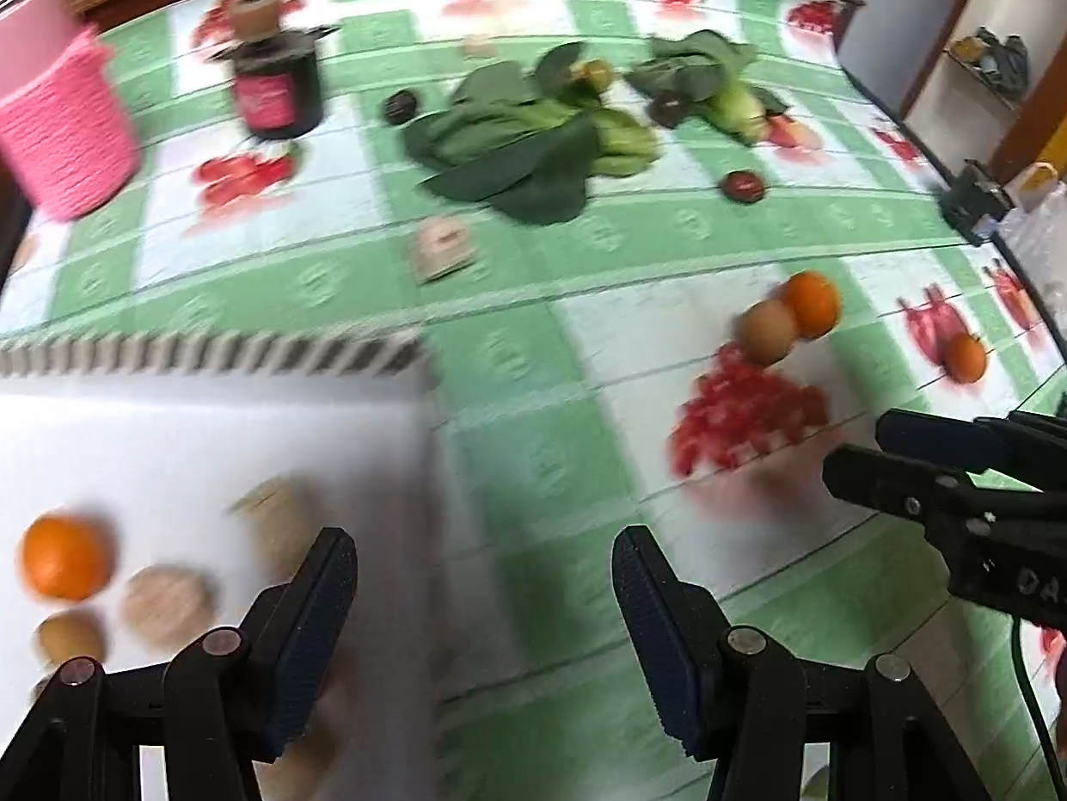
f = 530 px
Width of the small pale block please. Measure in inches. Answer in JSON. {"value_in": 1.0}
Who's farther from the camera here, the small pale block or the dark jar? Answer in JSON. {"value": "dark jar"}
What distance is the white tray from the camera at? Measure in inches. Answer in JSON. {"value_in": 7.1}
